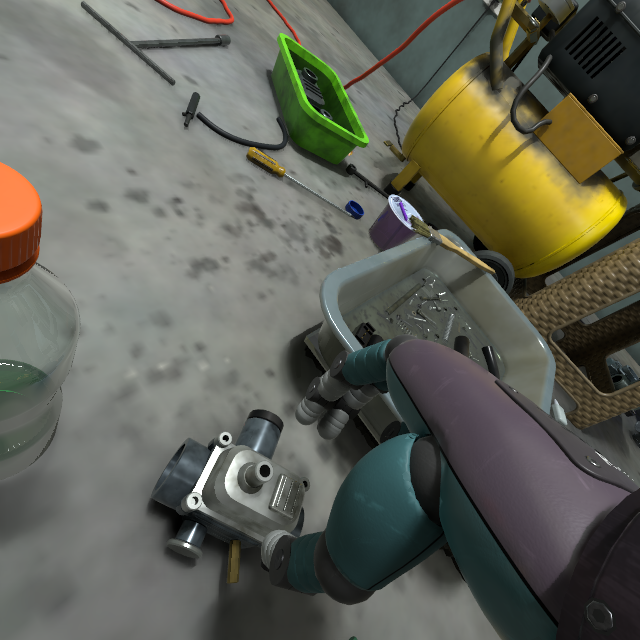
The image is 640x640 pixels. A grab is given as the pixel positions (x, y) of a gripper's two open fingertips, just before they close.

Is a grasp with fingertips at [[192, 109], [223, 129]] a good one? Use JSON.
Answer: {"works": false, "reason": "finger_hits_object"}

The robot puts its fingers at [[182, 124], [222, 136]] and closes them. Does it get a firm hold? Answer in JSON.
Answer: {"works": false, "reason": "slips"}

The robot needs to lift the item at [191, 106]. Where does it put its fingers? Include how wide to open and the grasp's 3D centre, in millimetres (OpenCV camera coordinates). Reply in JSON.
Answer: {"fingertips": [[173, 97], [209, 118]], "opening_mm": 49, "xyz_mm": [-175, -289, 473]}

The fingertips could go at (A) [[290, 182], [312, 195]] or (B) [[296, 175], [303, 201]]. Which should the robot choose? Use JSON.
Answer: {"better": "B", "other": "too_narrow"}

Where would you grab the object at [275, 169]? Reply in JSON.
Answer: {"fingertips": [[290, 174], [309, 203]]}

